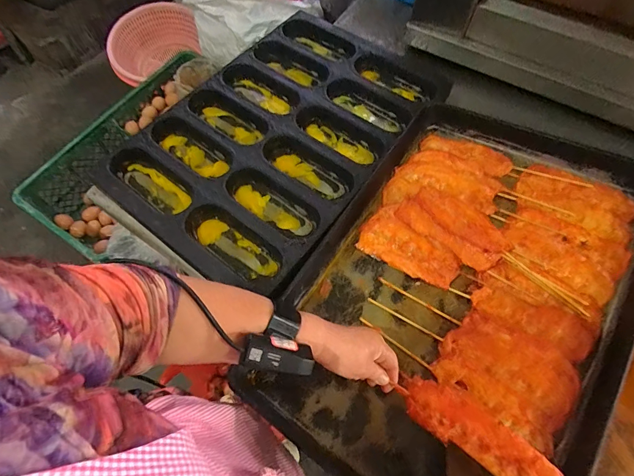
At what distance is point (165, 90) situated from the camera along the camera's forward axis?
1083 millimetres

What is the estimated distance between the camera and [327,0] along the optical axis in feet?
3.782

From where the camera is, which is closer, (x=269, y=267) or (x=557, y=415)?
(x=557, y=415)

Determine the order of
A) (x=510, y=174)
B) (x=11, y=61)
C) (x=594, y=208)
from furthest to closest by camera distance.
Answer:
(x=11, y=61), (x=510, y=174), (x=594, y=208)

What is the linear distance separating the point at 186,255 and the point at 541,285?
1.765 feet

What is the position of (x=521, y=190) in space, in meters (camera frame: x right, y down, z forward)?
(0.338, -0.079, 0.618)

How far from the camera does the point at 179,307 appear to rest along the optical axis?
35.0 centimetres

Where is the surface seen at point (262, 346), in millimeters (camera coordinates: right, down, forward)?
(-53, 107, 362)

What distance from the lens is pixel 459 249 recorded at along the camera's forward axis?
0.561 metres

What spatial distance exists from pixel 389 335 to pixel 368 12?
2.978ft

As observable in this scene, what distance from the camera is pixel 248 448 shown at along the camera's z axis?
47.2cm

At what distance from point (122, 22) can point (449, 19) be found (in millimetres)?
1122

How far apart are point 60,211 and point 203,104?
0.591 metres

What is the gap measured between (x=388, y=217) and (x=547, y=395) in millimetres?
322

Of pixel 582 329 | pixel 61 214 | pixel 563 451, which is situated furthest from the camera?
pixel 61 214

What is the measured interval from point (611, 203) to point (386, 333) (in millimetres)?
404

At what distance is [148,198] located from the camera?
0.647 meters

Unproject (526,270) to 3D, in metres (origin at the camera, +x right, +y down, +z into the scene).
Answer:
(0.304, 0.048, 0.542)

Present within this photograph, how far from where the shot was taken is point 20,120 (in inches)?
66.98

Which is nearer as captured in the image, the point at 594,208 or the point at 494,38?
the point at 594,208

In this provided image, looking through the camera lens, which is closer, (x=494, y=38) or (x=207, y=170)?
(x=207, y=170)

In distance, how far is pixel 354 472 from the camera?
0.464m

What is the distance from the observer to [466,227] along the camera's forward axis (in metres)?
0.562
